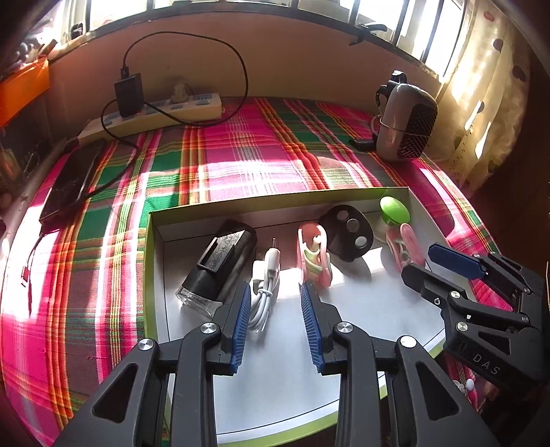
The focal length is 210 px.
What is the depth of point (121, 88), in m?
0.200
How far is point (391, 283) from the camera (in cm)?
16.0
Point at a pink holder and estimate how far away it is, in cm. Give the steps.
Location: (314, 260)
Edges: (297, 257), (328, 253)
Span in the image = √((328 - 297)² + (257 - 253)²) = 31 px
Real span ≈ 2.3 cm
Distance = focal length × real span / span in the image = 210 × 2.3 / 31 = 15.6 cm
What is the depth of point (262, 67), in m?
0.334
